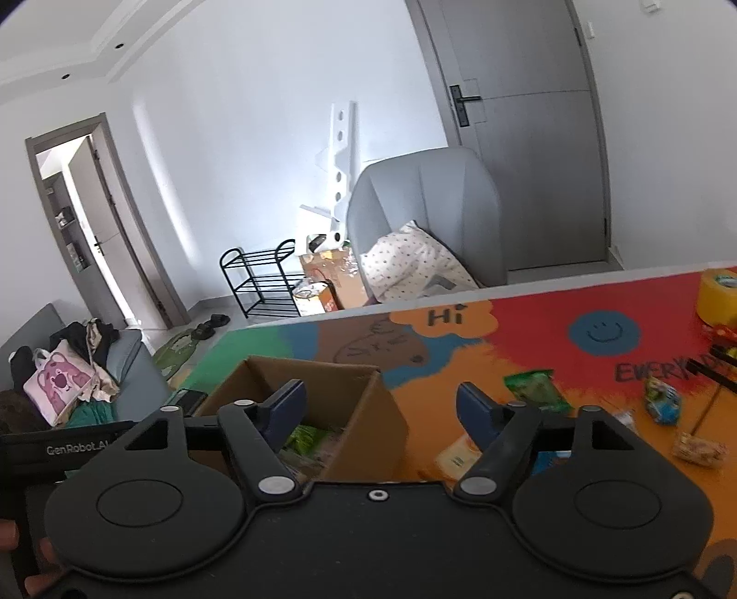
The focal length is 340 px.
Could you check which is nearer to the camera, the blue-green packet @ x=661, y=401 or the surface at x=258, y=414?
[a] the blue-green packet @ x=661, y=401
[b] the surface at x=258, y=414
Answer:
b
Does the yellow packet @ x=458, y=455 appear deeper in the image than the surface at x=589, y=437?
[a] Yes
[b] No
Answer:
a
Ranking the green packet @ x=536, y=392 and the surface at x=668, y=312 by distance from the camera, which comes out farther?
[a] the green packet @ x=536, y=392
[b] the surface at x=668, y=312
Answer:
b
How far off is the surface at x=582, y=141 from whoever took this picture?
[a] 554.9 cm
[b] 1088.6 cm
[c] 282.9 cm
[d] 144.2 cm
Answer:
d
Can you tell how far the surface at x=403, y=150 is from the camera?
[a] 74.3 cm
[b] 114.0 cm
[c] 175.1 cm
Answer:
c
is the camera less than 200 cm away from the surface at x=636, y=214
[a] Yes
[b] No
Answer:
a
